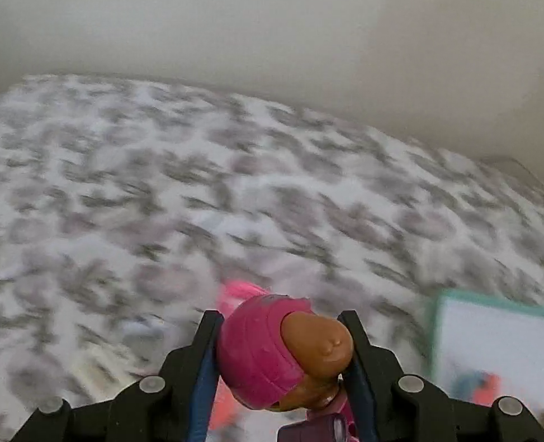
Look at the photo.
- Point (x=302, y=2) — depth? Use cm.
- About 39.8 cm from the camera.
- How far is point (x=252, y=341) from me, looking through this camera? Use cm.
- Estimated at 8.9 cm.
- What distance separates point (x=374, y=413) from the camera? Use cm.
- Point (x=374, y=413) sits about 6.7 cm away.
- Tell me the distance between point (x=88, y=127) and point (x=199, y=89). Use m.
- About 0.189 m, straight-line.
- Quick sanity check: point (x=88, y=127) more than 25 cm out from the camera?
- yep
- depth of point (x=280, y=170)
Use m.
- It's about 0.406 m away.
